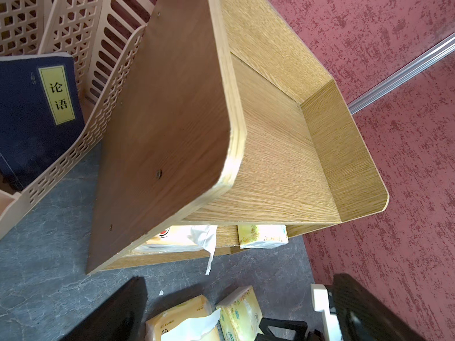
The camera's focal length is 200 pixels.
Along the direction of approach, how far does the yellow label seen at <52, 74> lie ahead of the tips? Use a full sentence. -> In the gripper's forward direction, the gap from the tips to the yellow label measures 25.0 centimeters.
Is it a move to the right to line the TCP up with the yellow label? -> No
The pale yellow-green tissue box seen at <256, 236> within 20 centimeters of the fingers' ends? -> No
Measure how far the lattice file holder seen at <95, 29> is from the gripper's fingertips. Use a full sentence. -> Right now, the lattice file holder is 43.9 centimeters from the gripper tips.
Sideways move to line up with the dark blue book, please. Use a full sentence. -> I need to move sideways to line up with the dark blue book, and the move is 30.3 centimeters to the left.
